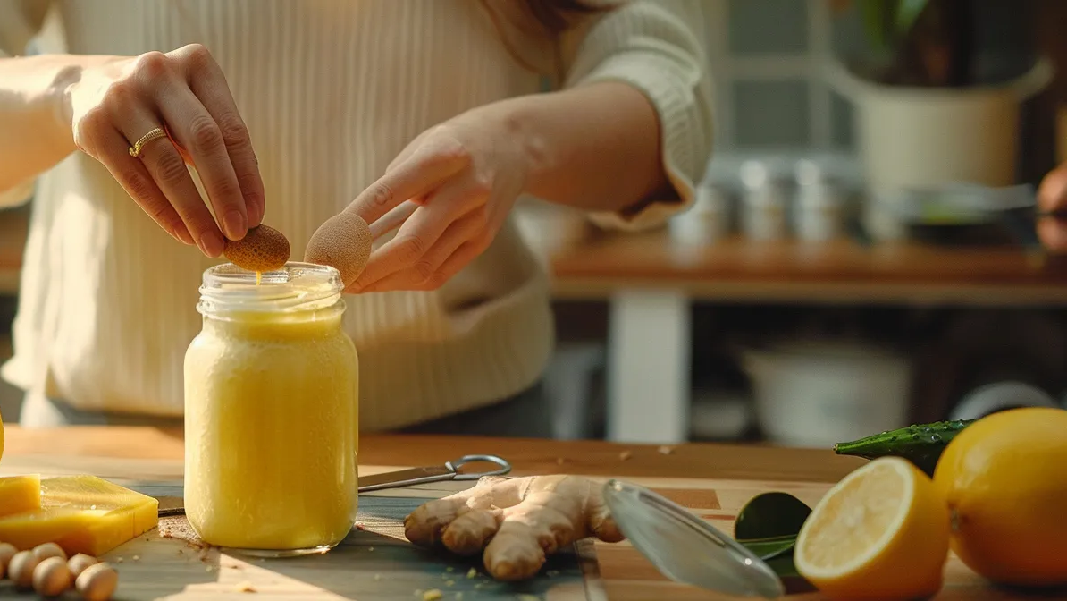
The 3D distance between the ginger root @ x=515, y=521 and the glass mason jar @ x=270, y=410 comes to 12.5 cm.
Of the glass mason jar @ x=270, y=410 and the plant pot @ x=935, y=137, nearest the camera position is the glass mason jar.
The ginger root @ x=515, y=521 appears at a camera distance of 102.3 cm.
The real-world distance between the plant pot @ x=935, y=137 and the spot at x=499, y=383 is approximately 104.7 cm.
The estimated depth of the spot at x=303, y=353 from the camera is 101.5 cm.
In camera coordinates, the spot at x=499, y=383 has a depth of 134.8 cm.
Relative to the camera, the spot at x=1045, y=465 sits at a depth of 95.8 cm.
